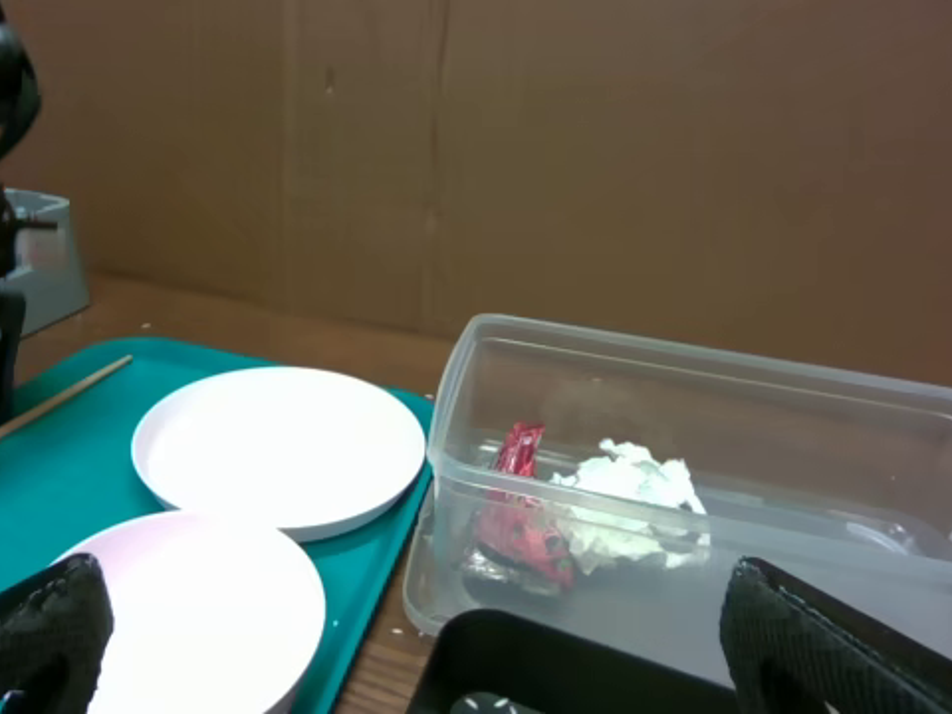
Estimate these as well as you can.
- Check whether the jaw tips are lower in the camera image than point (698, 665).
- no
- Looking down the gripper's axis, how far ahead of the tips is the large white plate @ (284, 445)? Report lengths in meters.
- 0.299 m
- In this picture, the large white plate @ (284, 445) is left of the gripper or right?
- left
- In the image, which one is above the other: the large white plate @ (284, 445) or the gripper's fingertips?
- the large white plate @ (284, 445)
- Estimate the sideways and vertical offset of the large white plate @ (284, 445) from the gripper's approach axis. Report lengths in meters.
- left: 0.089 m, then down: 0.166 m
